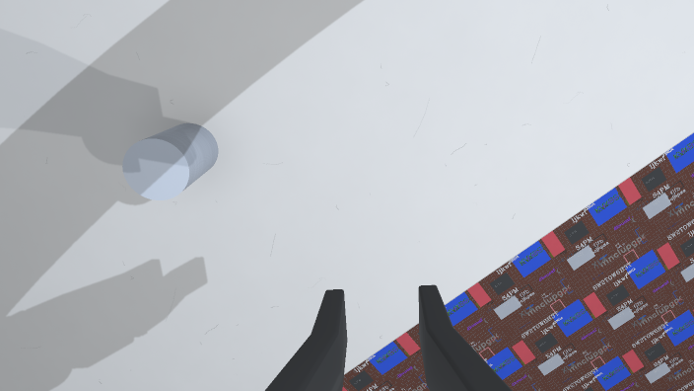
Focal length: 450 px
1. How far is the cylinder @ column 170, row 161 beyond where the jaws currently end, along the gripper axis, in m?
about 0.158 meters
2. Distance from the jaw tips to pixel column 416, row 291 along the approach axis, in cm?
about 23.8 centimeters
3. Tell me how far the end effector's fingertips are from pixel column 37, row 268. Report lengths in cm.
about 38.4 centimeters
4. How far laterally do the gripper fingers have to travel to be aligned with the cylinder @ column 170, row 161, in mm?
left: 145 millimeters
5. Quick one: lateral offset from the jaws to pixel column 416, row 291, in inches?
right: 1.4 inches
